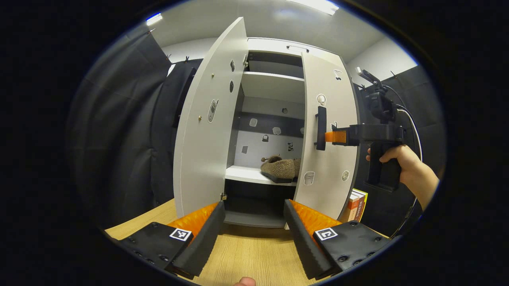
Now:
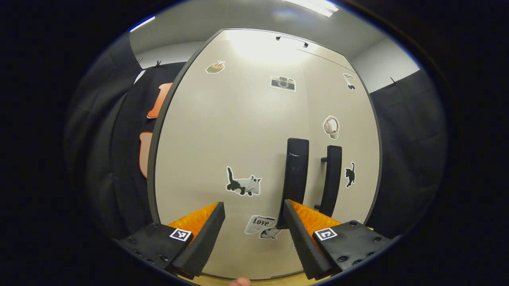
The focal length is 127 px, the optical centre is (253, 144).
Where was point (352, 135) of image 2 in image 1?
[335, 110]
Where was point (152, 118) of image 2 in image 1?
hidden
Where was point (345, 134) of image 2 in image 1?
[329, 109]
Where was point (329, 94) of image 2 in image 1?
[321, 86]
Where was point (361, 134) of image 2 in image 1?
[343, 110]
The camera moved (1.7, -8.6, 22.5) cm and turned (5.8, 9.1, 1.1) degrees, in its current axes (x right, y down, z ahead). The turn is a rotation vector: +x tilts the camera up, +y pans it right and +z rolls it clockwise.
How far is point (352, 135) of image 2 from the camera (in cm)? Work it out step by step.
In image 1: (335, 110)
Lens distortion: too large to triangulate
Depth: about 22.1 cm
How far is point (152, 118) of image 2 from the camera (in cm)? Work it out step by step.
In image 1: hidden, so can't triangulate
Depth: about 62.0 cm
